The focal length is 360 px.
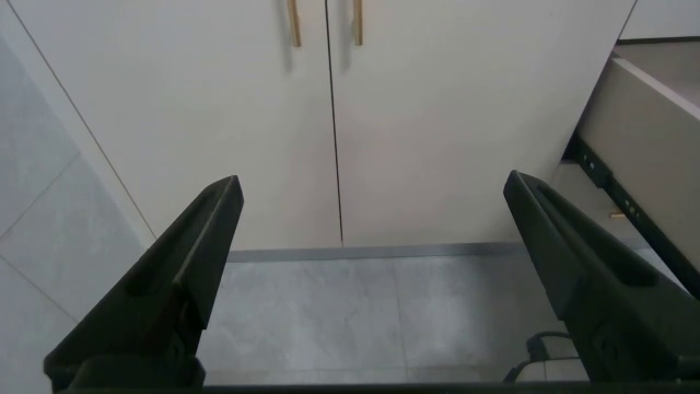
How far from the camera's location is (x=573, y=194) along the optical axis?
28.31 inches

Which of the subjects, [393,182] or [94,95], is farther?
[393,182]

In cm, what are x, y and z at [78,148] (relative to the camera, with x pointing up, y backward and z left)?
(9.3, -61.3, 47.6)

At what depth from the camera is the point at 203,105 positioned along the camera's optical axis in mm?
569

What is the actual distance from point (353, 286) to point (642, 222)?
1.981ft

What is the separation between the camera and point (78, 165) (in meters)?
0.614

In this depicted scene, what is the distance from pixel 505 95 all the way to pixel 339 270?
0.586 meters

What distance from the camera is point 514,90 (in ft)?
1.850

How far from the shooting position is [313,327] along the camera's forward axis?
2.687 feet

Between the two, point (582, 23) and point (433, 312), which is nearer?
point (582, 23)

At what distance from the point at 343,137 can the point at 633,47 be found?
0.466 m

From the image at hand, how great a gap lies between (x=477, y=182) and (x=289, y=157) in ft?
1.221

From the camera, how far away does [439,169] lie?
0.679 meters

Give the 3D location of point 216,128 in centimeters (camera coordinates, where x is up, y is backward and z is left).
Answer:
(12.4, -60.0, 22.5)

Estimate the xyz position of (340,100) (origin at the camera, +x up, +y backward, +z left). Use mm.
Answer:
(163, -570, 13)

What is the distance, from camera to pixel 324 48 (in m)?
0.510

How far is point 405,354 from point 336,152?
461 mm

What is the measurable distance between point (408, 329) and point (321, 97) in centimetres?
54.8

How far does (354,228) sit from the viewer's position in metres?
0.797

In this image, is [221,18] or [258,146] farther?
[258,146]

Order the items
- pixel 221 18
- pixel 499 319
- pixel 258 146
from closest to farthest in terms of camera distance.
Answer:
pixel 221 18 → pixel 258 146 → pixel 499 319

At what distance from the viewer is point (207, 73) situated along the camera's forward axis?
53.2cm

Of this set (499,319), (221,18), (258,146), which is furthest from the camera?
(499,319)
